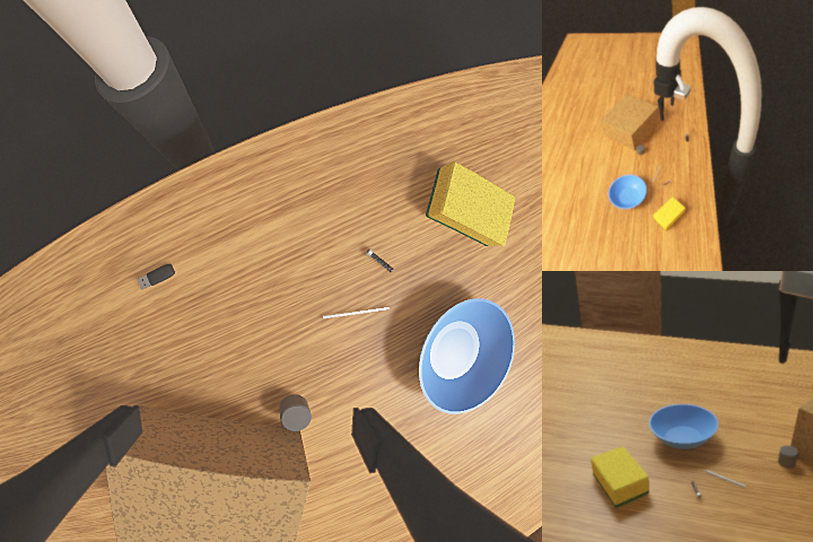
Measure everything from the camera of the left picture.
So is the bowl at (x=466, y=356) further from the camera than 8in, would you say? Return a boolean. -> True
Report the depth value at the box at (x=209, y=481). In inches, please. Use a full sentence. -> The distance from the camera to the box at (x=209, y=481) comes out to 9.5in.
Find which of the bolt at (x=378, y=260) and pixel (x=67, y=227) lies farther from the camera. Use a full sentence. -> Of the bolt at (x=378, y=260) and pixel (x=67, y=227), the one farther from the camera is pixel (x=67, y=227).
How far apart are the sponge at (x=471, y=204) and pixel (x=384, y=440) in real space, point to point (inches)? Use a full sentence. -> The straight-line distance between the sponge at (x=471, y=204) and pixel (x=384, y=440) is 11.9in.
